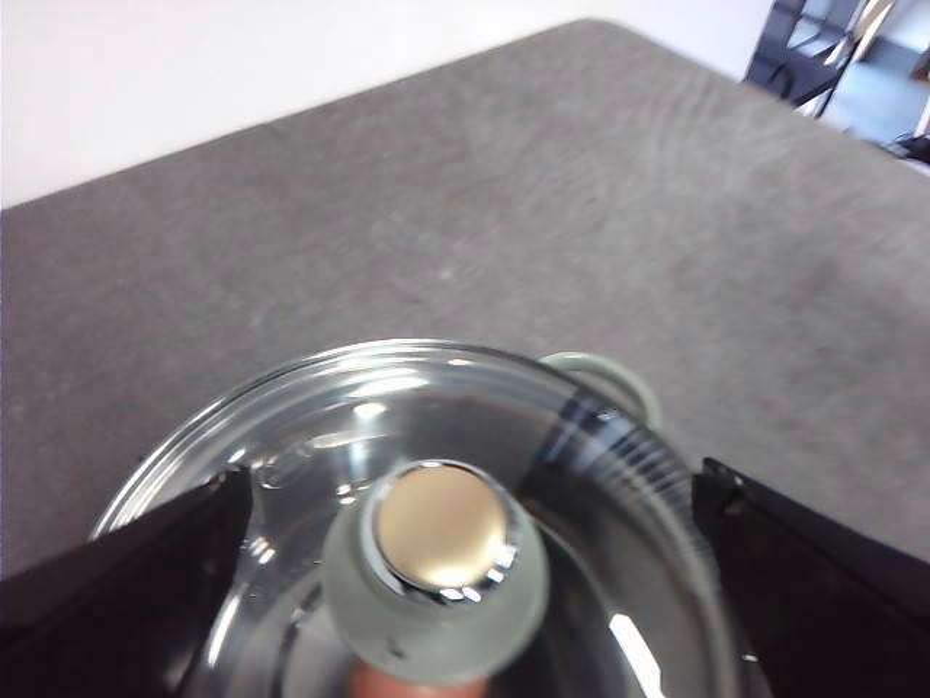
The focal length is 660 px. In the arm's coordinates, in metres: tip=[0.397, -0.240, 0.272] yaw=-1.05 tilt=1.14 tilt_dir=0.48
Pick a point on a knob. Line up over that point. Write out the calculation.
Knob: pixel (443, 559)
Spot straight below the gripper: (455, 642)
Error right in the image: about -0.004 m
Error up in the image: about 0.016 m
Image right, in the arm's axes = (cos(yaw), sin(yaw)) = (cos(-1.05), sin(-1.05)) = (0.498, -0.867)
Image up, in the arm's axes = (-sin(yaw), cos(yaw)) = (0.867, 0.498)
Move = error right * image right + error up * image up = -0.004 * (0.498, -0.867) + 0.016 * (0.867, 0.498) = (0.012, 0.011) m
Goal = tip + move = (0.397, -0.240) + (0.012, 0.011) = (0.409, -0.229) m
Distance to move = sqrt(0.012^2 + 0.011^2) = 0.016 m
Lined up before the move (within 0.02 m)? 0.016 < 0.02, so yes
